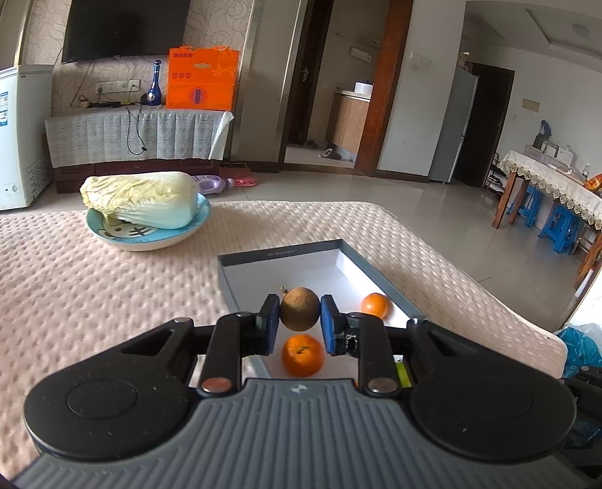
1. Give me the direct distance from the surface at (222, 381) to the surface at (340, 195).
About 7.1 feet apart.
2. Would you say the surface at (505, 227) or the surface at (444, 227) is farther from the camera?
That's the surface at (505, 227).
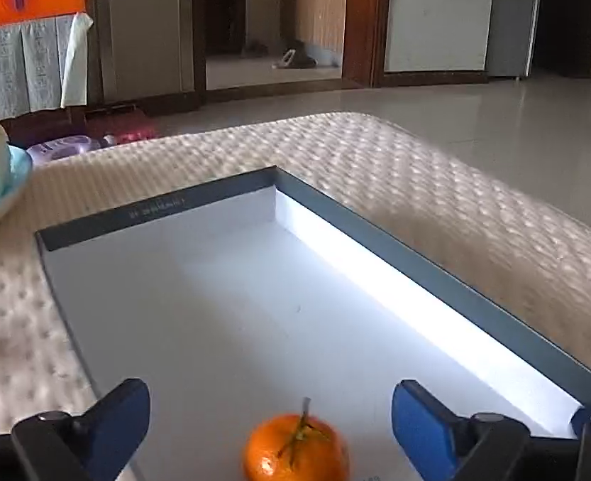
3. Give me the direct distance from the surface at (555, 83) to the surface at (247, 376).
About 12.9 feet apart.
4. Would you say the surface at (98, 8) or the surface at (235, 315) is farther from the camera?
That's the surface at (98, 8).
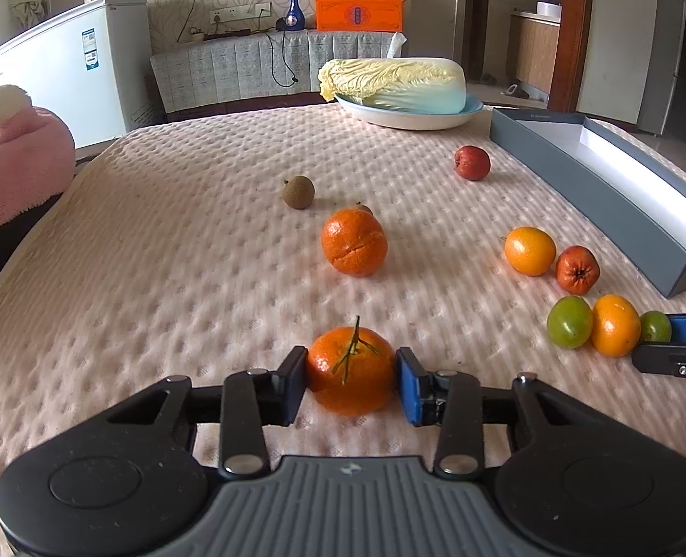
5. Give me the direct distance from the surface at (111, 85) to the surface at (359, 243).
About 5.5 feet apart.
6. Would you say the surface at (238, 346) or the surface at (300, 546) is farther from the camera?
That's the surface at (238, 346).
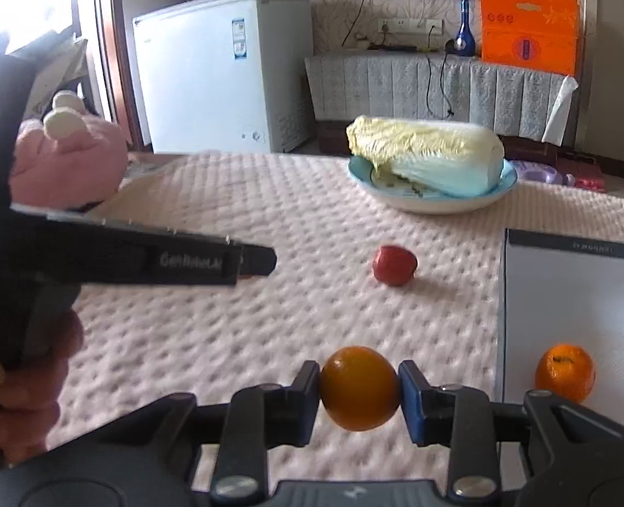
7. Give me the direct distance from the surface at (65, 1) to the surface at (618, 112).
About 9.9 feet apart.
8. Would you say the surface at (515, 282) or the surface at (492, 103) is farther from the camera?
That's the surface at (492, 103).
